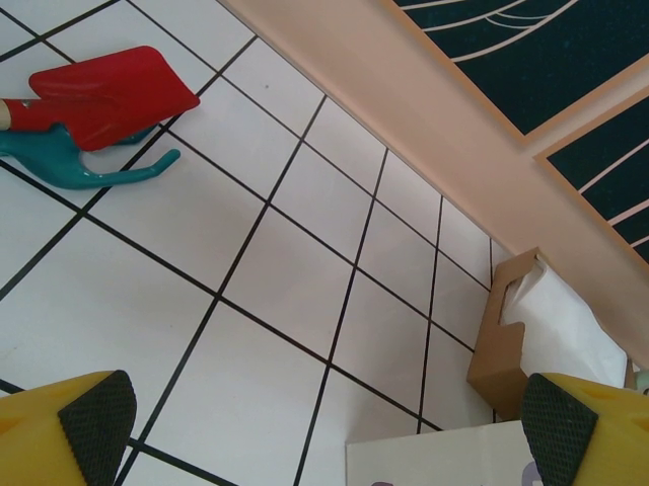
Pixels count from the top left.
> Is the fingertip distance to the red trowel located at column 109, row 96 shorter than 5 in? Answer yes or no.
no
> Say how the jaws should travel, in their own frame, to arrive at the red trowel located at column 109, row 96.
5.8 in to the left, then 1.7 in up, then 8.5 in forward
